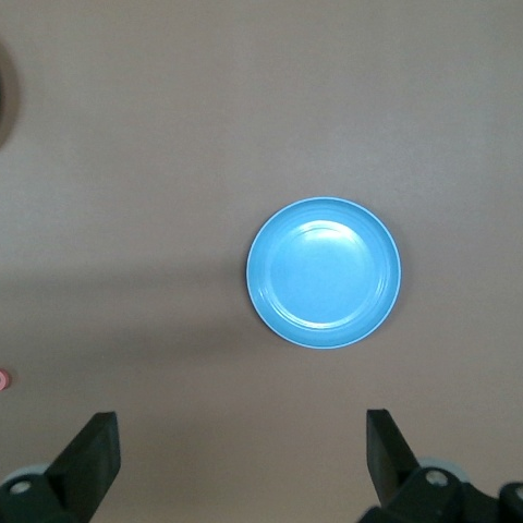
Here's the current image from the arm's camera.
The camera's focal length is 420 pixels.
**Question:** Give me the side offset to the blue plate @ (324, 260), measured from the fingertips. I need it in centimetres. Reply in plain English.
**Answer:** I need to move sideways to line up with the blue plate @ (324, 260), and the move is 8.4 centimetres right.

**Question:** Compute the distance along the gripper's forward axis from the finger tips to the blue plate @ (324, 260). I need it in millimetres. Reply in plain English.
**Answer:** In the pointing direction, the distance still to close between the jaws and the blue plate @ (324, 260) is 398 millimetres.

